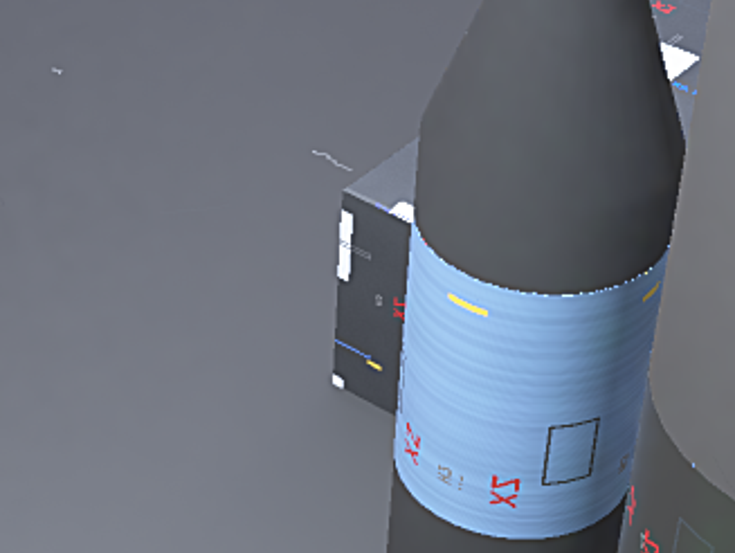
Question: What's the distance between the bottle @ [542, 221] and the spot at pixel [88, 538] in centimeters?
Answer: 17.5

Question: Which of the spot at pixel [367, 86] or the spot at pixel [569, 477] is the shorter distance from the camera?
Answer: spot at pixel [569, 477]

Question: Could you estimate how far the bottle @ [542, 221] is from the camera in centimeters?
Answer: 50.0

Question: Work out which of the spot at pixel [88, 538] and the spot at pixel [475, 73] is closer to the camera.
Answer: spot at pixel [475, 73]

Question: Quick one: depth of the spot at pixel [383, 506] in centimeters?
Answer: 62.2

